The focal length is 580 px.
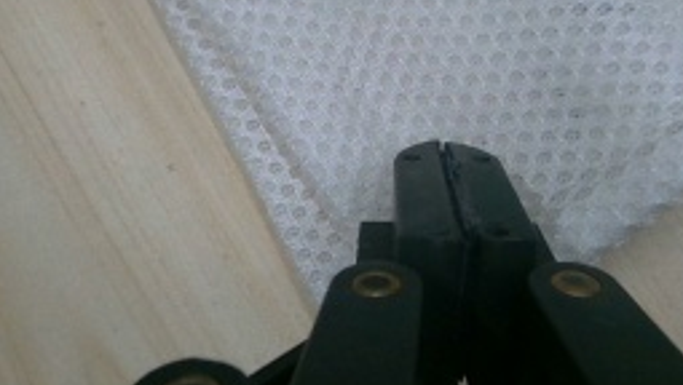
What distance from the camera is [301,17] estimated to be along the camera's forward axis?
0.353 ft

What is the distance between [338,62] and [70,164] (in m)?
0.06

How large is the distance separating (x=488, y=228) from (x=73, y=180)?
0.09 meters

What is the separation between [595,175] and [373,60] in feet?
0.15

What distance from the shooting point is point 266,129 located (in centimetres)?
11.0

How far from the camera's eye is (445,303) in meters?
0.07

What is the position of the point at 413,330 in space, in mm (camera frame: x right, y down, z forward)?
(7, 13, 54)

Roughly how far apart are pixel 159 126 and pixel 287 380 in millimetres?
74

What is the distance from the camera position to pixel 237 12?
0.382 feet

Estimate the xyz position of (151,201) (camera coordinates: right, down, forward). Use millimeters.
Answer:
(-37, 2, 120)

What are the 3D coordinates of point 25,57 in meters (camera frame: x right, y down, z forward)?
(-0.066, -0.029, 0.127)

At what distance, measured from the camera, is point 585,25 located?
104 millimetres

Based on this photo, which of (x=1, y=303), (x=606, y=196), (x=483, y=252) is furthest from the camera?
(x=1, y=303)

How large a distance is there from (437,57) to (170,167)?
5.8cm

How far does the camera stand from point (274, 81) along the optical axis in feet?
0.35

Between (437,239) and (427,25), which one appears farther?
(427,25)

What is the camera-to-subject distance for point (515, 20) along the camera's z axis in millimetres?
105

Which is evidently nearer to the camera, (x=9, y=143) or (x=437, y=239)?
(x=437, y=239)

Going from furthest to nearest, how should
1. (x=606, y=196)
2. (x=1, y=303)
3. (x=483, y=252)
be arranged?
(x=1, y=303)
(x=606, y=196)
(x=483, y=252)

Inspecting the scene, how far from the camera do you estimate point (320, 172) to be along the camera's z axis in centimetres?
10.3

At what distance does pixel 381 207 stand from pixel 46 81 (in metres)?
0.08

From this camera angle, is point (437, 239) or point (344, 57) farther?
point (344, 57)

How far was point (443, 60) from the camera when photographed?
105mm
